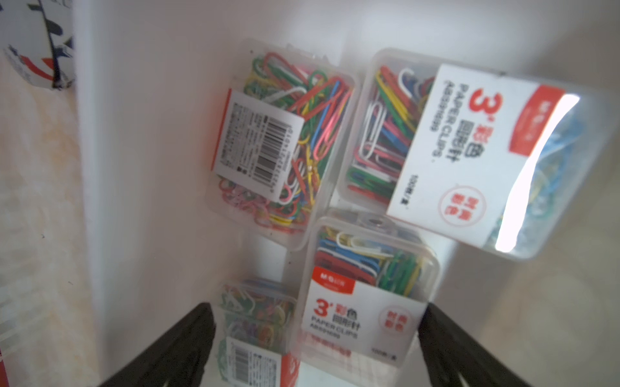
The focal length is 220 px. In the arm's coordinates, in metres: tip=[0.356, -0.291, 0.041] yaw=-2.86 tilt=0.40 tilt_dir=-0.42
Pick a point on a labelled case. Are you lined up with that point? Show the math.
Labelled case: at (382, 137)
Going straight down, the gripper lands at: (313, 314)
Gap right in the image: about 0.024 m
Gap up in the image: about 0.071 m
Image right, in the arm's axes = (cos(yaw), sin(yaw)) = (cos(-2.86), sin(-2.86)) = (-0.961, -0.278)
Image up, in the arm's axes = (-sin(yaw), cos(yaw)) = (0.278, -0.961)
Move = gap right * image right + gap up * image up = 0.024 * (-0.961, -0.278) + 0.071 * (0.278, -0.961) = (-0.003, -0.075) m
New position = tip + move = (0.356, -0.291) + (-0.003, -0.075) = (0.353, -0.366) m
Length of the move = sqrt((-0.003)^2 + (-0.075)^2) = 0.075 m
Lined up (within 0.02 m)? 0.075 >= 0.02, so no
